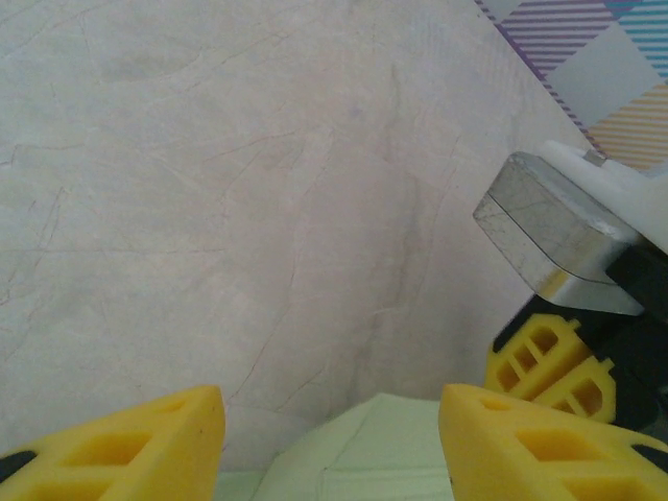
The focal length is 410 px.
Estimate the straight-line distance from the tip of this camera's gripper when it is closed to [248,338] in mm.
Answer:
65

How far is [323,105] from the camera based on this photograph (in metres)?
0.229

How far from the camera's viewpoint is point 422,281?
0.705 feet

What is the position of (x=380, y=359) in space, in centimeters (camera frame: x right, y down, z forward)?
(2.3, 4.7, 17.9)

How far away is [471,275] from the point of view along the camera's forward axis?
9.45 inches

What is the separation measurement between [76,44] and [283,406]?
0.162 metres

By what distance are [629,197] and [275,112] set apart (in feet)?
0.529

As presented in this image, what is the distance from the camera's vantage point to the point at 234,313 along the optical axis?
152 millimetres

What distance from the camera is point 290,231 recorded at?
181mm

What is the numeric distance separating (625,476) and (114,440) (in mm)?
80

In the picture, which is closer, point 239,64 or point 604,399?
point 604,399

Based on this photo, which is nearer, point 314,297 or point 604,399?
point 604,399

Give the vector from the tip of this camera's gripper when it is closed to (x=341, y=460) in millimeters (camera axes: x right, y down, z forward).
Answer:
(4, 43, 59)

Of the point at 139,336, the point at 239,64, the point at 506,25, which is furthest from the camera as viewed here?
the point at 506,25

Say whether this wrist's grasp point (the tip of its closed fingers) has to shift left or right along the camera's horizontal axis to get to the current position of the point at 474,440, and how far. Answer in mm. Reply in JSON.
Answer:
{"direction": "right", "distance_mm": 26}

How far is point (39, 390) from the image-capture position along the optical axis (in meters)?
0.112

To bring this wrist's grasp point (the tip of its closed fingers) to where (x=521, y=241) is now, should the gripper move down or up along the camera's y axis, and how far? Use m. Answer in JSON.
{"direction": "up", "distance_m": 0.038}

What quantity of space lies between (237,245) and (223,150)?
4.5cm

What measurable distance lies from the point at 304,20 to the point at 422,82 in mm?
100

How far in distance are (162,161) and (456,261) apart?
6.49 inches

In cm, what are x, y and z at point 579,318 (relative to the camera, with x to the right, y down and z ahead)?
(9.2, 2.4, 14.8)

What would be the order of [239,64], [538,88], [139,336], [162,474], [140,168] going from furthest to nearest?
[538,88]
[239,64]
[140,168]
[139,336]
[162,474]

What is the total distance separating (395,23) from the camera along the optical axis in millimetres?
319

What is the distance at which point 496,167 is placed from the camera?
12.33 inches

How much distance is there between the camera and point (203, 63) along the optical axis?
193 mm

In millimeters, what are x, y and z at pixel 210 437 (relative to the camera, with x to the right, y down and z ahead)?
(-24, 39, 84)

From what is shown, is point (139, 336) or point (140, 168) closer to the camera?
point (139, 336)
